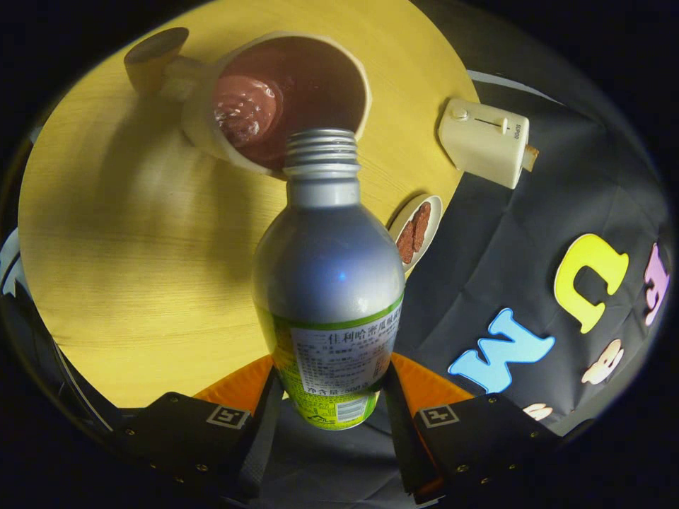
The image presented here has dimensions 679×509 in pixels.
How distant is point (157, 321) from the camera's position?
0.21 meters

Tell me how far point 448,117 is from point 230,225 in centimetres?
39.8

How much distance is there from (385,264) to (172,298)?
0.26 m

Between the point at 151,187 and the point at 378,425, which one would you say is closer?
the point at 151,187

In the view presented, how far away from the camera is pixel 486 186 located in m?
0.60

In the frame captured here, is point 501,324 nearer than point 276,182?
No

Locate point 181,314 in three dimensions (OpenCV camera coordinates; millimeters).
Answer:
(-200, 85, 234)

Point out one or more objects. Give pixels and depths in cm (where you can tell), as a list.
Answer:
- round yellow wooden table (119, 234)
- cream cup (274, 99): 15.4 cm
- cream box-shaped appliance (487, 141): 27.9 cm
- silver metal bottle (328, 268): 7.2 cm
- wooden handle (154, 56)
- small white dish (416, 229): 46.2 cm

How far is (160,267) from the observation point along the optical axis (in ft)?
0.62

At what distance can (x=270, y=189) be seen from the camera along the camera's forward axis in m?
0.23

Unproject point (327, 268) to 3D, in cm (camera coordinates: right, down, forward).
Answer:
(-0.4, 0.5, 7.2)

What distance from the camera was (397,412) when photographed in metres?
0.08

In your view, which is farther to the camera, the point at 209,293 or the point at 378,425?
the point at 378,425

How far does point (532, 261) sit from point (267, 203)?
72.8 cm

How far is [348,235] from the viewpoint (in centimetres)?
7.6

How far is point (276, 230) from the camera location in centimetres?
8.1

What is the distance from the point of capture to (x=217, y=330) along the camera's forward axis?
0.29 meters

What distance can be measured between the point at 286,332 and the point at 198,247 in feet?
0.62
